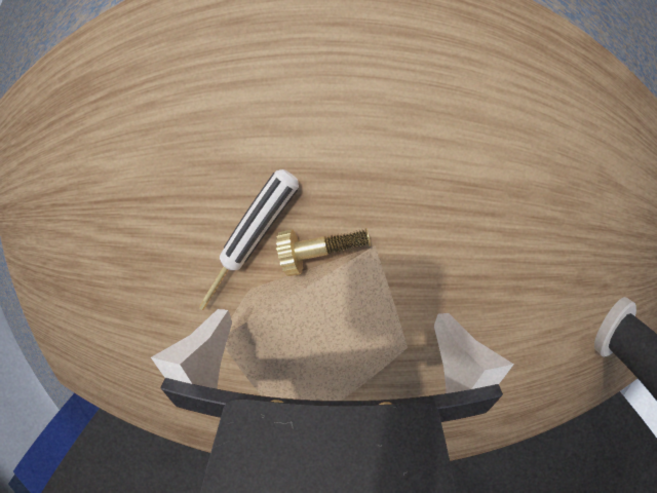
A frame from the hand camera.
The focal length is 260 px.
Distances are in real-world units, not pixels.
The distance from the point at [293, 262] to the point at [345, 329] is 6cm.
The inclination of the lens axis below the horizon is 72 degrees.
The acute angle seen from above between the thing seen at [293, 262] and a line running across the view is 13 degrees.
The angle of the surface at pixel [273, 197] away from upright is 83 degrees.
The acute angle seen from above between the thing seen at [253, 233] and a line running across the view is 52 degrees.
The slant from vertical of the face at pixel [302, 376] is 58 degrees.
